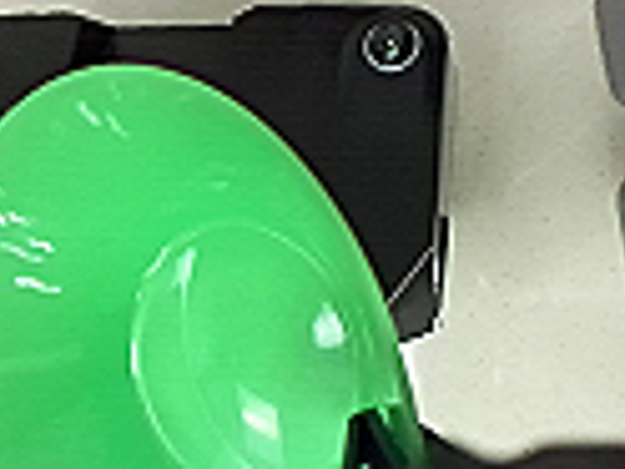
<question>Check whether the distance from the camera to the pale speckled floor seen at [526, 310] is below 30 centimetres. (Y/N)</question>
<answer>N.</answer>
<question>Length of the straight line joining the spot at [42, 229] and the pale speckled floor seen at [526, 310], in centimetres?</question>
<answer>65.2 centimetres.</answer>
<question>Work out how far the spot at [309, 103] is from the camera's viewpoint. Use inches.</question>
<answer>17.6 inches.</answer>
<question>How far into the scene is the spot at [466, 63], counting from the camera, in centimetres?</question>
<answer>70.1 centimetres.</answer>
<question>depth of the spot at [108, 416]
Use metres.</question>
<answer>0.177 metres.</answer>
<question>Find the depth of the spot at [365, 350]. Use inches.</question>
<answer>5.1 inches.</answer>
